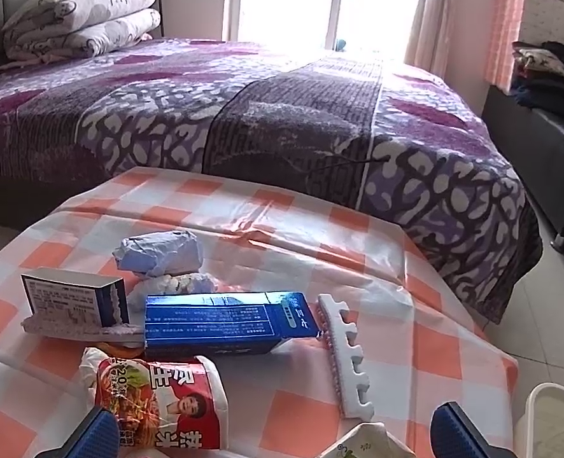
Looking through the camera, the red noodle cup at (162, 400) is about 22.0 cm away.
The scene depth at the bed at (218, 116) is 64.6 cm.
The scene depth at the white foam strip at (346, 364) is 31.2 cm.
The 3D distance between the bed at (218, 116) and the long blue box at (229, 319) comes to 43.7 cm.
When the spot at (387, 310) and the spot at (211, 75) are compared by distance to the camera, the closer is the spot at (387, 310).
The image puts the small blue-white box at (72, 298) at a depth of 31.2 cm.
